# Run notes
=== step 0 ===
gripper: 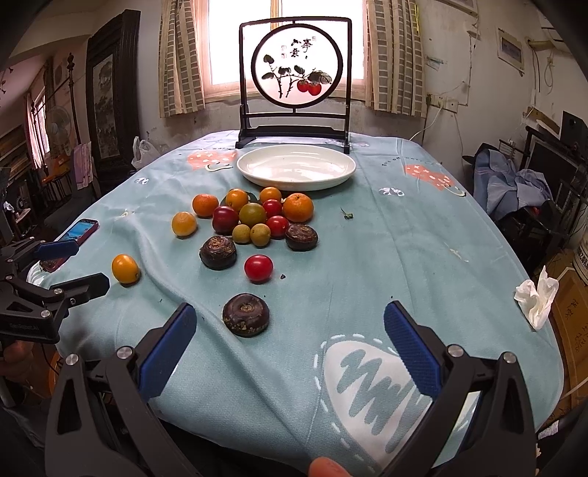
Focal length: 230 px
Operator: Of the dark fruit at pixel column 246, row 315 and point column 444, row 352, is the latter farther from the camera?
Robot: no
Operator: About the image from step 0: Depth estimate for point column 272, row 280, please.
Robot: 9.7 inches
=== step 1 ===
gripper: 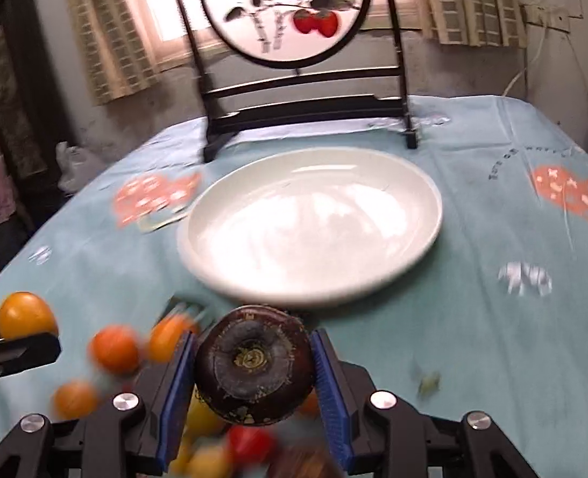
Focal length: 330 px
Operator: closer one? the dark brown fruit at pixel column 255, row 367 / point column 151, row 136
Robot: the dark brown fruit at pixel column 255, row 367
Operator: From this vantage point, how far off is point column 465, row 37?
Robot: 27.6 inches
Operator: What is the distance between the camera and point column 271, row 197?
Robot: 15.5 inches
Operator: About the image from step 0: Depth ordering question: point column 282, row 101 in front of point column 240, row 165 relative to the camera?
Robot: no
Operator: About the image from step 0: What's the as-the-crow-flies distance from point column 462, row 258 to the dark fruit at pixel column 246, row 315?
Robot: 11.5 inches
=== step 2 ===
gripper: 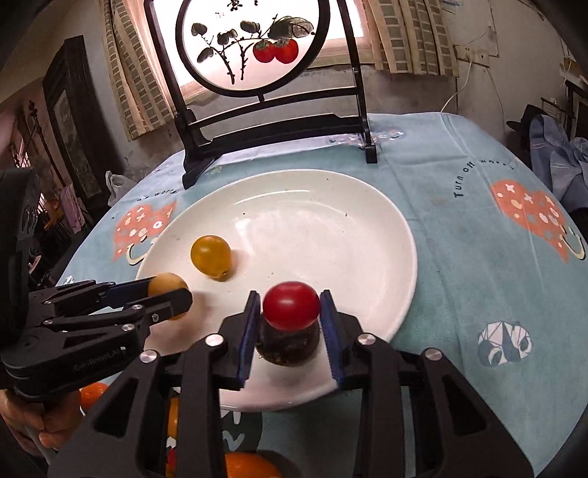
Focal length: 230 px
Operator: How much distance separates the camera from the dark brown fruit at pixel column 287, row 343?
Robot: 4.9 inches
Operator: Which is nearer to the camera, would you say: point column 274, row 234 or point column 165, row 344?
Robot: point column 165, row 344
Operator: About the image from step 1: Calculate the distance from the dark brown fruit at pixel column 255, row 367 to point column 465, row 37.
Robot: 38.7 inches
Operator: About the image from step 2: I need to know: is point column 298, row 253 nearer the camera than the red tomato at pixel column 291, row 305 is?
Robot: no
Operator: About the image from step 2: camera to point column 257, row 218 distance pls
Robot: 10.2 inches
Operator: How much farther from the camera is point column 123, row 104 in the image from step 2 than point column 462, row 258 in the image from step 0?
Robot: 18.4 inches
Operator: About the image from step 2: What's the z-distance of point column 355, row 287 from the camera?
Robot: 6.5 inches
